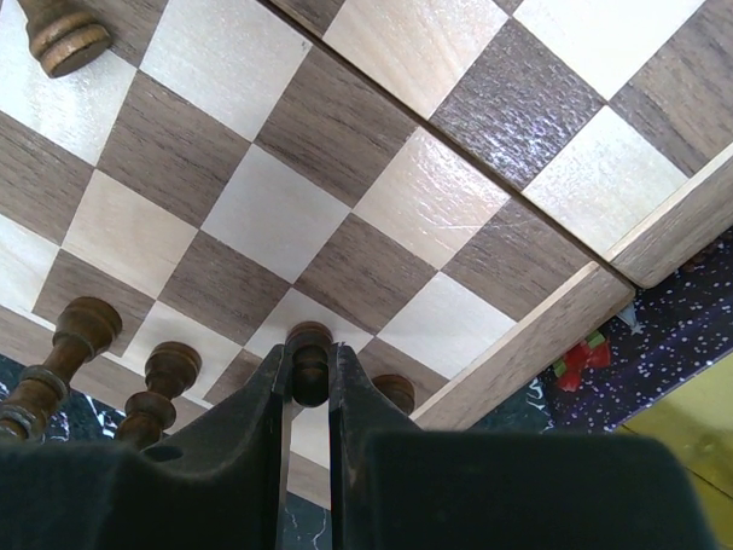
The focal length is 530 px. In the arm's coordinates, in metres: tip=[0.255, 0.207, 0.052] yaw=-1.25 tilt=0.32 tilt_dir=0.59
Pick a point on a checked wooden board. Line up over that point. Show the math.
Checked wooden board: pixel (201, 184)
Where the gripper would land: (312, 352)
Error right in the picture: about -0.029 m
Error up in the picture: about 0.046 m
Picture right, in the arm's axes = (cos(yaw), sin(yaw)) = (cos(-1.25), sin(-1.25)) = (0.315, -0.949)
Picture up, in the arm's axes = (-sin(yaw), cos(yaw)) = (0.949, 0.315)
Move = error right * picture right + error up * picture up = -0.029 * (0.315, -0.949) + 0.046 * (0.949, 0.315) = (0.035, 0.042) m
Goal = tip + move = (0.255, 0.207) + (0.035, 0.042) = (0.290, 0.249) m
Distance to move = sqrt(0.035^2 + 0.042^2) = 0.055 m
Lined up before the move (within 0.02 m)? 0.055 >= 0.02, so no
